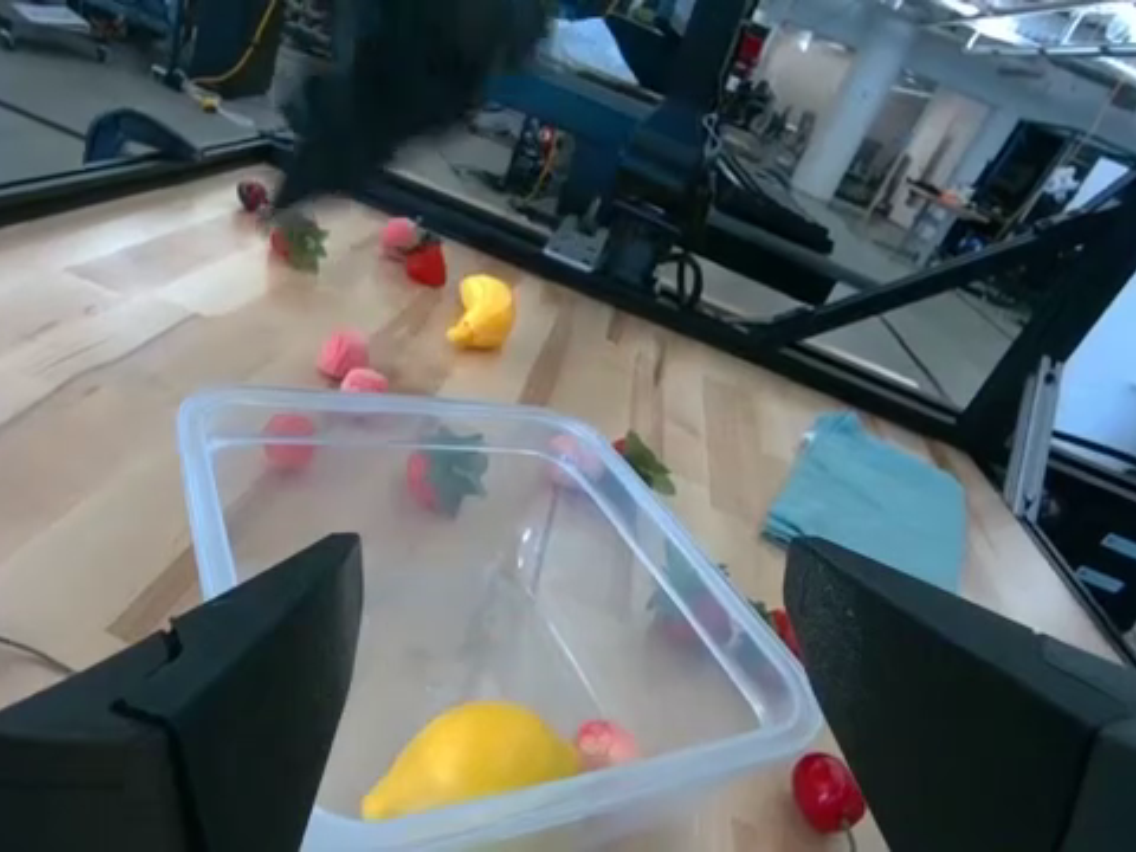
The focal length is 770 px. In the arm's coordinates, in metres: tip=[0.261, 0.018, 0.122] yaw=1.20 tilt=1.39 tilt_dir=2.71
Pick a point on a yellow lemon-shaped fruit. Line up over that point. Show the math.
Yellow lemon-shaped fruit: at (488, 749)
Spot straight below the gripper: below the picture
Error right in the picture ~ 0.020 m
Error up in the picture ~ 0.051 m
Picture right, in the arm's axes = (cos(yaw), sin(yaw)) = (cos(1.20), sin(1.20)) = (0.362, 0.932)
Picture up, in the arm's axes = (-sin(yaw), cos(yaw)) = (-0.932, 0.362)
Move = error right * picture right + error up * picture up = 0.020 * (0.362, 0.932) + 0.051 * (-0.932, 0.362) = (-0.040, 0.037) m
Goal = tip + move = (0.261, 0.018) + (-0.040, 0.037) = (0.221, 0.055) m
Length of the move = sqrt((-0.040)**2 + 0.037**2) = 0.054 m
Already lined up (within 0.02 m)? 0.054 >= 0.02, so no
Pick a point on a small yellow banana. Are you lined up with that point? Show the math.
Small yellow banana: at (483, 330)
Spot straight below the gripper: below the picture
Error right in the picture ~ 0.019 m
Error up in the picture ~ 0.416 m
Picture right, in the arm's axes = (cos(yaw), sin(yaw)) = (cos(1.20), sin(1.20)) = (0.362, 0.932)
Picture up, in the arm's axes = (-sin(yaw), cos(yaw)) = (-0.932, 0.362)
Move = error right * picture right + error up * picture up = 0.019 * (0.362, 0.932) + 0.416 * (-0.932, 0.362) = (-0.381, 0.168) m
Goal = tip + move = (0.261, 0.018) + (-0.381, 0.168) = (-0.120, 0.186) m
Length of the move = sqrt((-0.381)**2 + 0.168**2) = 0.416 m
Lined up (within 0.02 m)? 0.416 >= 0.02, so no
